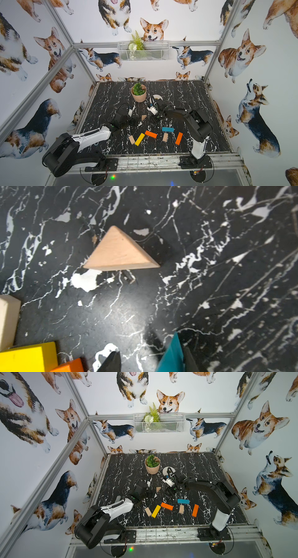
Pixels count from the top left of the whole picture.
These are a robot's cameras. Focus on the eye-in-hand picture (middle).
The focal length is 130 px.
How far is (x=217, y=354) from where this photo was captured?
0.10 metres

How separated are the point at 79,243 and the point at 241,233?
0.509 ft

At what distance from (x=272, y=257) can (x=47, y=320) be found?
227 mm

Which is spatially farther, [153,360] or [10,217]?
[10,217]

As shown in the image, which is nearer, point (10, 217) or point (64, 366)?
point (64, 366)

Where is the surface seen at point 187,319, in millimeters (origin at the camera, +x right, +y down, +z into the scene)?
(32, 31, 109)

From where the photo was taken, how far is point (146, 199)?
125 mm

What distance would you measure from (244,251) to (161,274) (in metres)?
0.07

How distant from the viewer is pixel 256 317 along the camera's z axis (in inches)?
3.67

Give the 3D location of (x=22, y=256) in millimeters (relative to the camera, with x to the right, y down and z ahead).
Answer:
(-167, -28, 180)

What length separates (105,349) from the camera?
0.435 ft

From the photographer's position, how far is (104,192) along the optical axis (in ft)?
0.46

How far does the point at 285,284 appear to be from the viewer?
0.09 metres

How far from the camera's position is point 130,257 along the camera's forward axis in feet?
0.31

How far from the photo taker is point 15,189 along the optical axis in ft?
0.62

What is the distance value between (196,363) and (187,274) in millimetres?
60

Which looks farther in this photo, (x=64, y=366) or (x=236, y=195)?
(x=64, y=366)

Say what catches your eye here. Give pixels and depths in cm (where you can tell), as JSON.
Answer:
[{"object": "plain wood triangle", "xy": [120, 250], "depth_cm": 9.7}, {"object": "blue triangle", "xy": [168, 371]}]
